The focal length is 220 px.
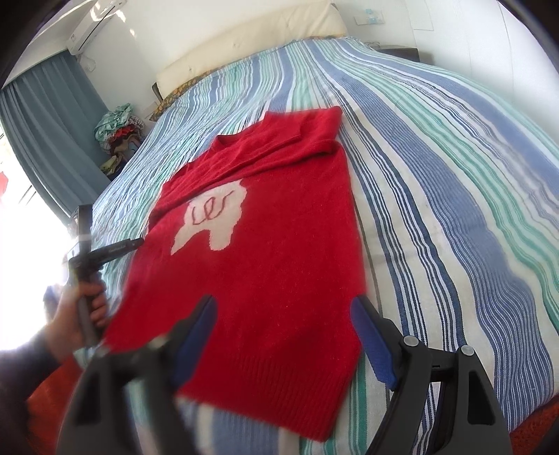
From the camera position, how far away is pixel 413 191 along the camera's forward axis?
0.180 metres

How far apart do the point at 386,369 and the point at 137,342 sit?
243 mm

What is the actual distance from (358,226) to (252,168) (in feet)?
0.611

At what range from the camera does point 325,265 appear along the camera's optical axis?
168mm

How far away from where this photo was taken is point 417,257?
0.468ft

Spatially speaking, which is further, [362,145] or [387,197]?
[362,145]

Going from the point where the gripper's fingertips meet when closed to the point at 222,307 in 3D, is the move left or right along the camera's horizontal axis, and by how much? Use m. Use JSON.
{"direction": "left", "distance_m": 0.053}

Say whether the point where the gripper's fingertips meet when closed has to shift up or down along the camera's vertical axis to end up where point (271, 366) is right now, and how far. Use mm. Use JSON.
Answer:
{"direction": "down", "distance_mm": 53}

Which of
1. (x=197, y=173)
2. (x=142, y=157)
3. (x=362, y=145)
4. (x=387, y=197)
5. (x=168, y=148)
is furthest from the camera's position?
(x=142, y=157)

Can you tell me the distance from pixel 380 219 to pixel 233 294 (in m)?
0.145

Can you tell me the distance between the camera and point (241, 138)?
1.287 feet

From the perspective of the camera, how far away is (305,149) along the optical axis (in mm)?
266

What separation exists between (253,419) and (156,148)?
1.223 metres

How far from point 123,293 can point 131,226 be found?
18.6cm

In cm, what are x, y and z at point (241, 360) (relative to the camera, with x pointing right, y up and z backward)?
(-3.0, -9.1, -14.0)

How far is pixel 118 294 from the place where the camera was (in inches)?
9.84

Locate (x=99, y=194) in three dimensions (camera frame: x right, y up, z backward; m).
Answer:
(-1.645, 0.388, -1.385)

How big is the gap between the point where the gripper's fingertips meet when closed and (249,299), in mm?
53

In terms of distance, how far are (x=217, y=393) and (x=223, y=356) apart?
3.2 cm

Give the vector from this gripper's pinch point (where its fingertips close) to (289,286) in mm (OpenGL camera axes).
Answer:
(5, -2, -38)

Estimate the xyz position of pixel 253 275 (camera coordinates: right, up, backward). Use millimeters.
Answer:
(-25, -34, -186)

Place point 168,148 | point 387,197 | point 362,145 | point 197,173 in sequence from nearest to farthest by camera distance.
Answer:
point 387,197 → point 362,145 → point 197,173 → point 168,148

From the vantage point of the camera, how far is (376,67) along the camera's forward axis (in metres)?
0.467

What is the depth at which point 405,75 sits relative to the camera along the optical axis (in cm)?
34.3

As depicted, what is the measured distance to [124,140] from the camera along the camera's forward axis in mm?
1617
